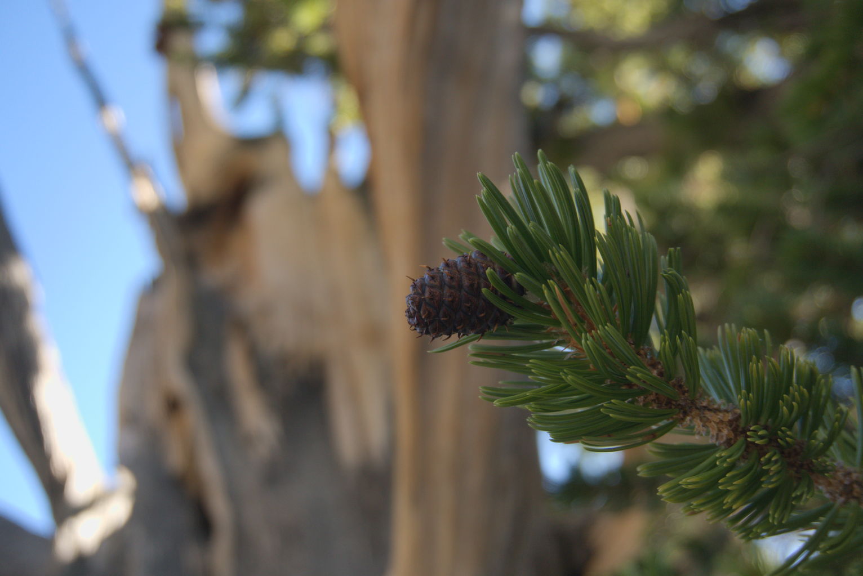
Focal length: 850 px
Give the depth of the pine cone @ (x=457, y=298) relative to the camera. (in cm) 24.5 centimetres from the camera.
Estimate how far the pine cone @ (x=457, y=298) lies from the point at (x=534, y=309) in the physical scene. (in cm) Straight line: 3.2 centimetres.
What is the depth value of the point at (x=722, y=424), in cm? Depth: 25.6 centimetres.
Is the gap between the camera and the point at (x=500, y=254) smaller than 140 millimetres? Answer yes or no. no
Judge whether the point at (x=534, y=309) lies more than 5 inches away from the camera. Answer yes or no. yes
